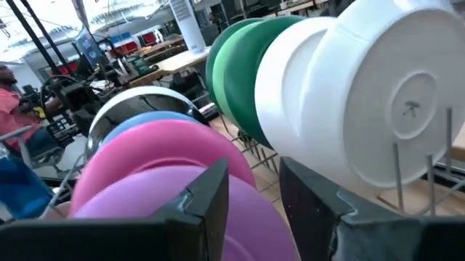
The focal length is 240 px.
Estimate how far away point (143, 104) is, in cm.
36.6
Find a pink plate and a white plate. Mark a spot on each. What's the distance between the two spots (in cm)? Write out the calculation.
Pink plate: at (168, 142), depth ≈ 20.9 cm
White plate: at (280, 79), depth ≈ 25.7 cm
Difference in the image plane ≈ 12.6 cm
Depth difference = 25.7 - 20.9 = 4.8 cm
Straight-line distance = sqrt(difference in the image plane^2 + depth difference^2) = sqrt(12.6^2 + 4.8^2) = 13.5 cm
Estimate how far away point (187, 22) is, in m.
2.159
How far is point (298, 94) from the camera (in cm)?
24.2
